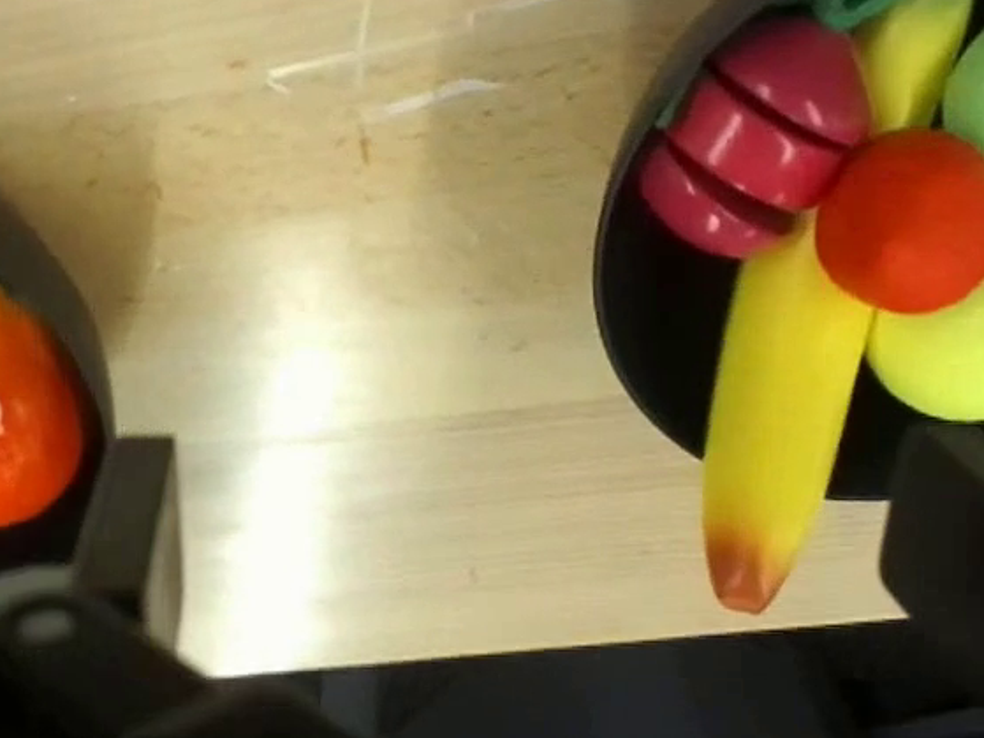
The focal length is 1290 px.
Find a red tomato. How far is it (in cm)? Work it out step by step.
Pixel: (912, 224)
Edge pixels: (866, 302), (961, 141)
Apparent size = √((961 - 866)² + (302 - 141)²) = 187 px
Actual size ≈ 4.3 cm
Depth = focal length · actual size / apparent size = 1290 · 4.3 / 187 = 29.7 cm
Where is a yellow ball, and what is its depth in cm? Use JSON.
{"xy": [981, 332], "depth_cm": 34.3}
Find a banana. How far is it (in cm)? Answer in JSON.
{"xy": [785, 384], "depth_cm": 34.3}
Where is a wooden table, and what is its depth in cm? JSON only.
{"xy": [349, 229], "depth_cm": 41.5}
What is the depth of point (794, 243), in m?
0.34
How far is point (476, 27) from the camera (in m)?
0.37
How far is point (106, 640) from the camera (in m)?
0.11
